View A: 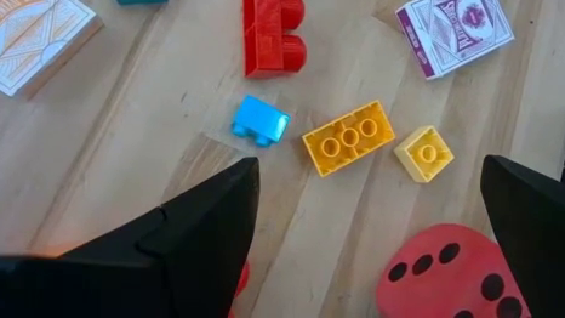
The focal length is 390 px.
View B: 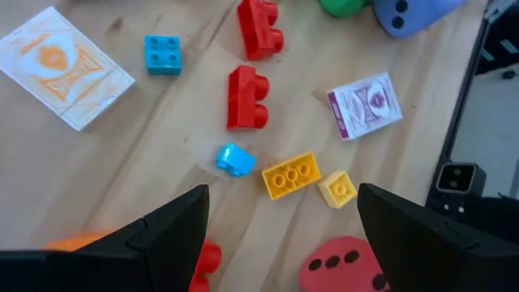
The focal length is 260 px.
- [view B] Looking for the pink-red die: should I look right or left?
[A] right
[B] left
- A
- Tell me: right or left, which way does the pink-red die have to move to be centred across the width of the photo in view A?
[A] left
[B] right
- A
